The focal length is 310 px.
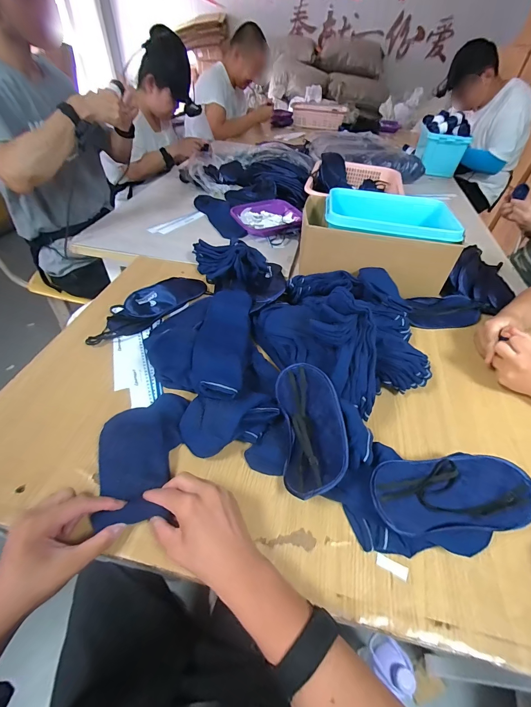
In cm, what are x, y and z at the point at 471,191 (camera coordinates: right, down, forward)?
(119.5, -93.9, 178.4)

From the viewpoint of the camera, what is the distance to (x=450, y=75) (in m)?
1.65

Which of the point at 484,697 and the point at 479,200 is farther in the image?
the point at 479,200

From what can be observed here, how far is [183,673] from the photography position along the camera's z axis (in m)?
0.41

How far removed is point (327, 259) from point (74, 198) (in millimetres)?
787

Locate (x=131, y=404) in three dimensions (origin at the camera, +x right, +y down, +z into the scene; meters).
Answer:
(-0.204, 0.077, 0.470)

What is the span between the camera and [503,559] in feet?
1.20

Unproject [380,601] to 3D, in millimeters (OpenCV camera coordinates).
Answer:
(123, 264, 327)

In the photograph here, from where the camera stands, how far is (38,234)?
3.293ft

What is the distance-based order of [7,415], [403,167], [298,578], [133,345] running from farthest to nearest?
[403,167]
[133,345]
[7,415]
[298,578]

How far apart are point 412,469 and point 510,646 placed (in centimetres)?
17.9

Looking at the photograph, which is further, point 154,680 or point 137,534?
point 154,680

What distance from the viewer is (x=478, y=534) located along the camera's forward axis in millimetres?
350

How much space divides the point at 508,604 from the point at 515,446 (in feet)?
0.72

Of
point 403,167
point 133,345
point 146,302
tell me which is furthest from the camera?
point 403,167

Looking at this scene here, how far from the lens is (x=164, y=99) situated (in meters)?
1.25

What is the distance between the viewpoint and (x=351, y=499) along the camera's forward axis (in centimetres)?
38.5

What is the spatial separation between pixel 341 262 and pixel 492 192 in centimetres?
173.1

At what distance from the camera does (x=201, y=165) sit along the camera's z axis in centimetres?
112.7

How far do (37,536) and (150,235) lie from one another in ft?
2.62

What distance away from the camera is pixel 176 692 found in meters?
0.40

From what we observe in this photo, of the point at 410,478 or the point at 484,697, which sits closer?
the point at 410,478

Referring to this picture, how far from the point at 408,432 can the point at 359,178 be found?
3.393 ft
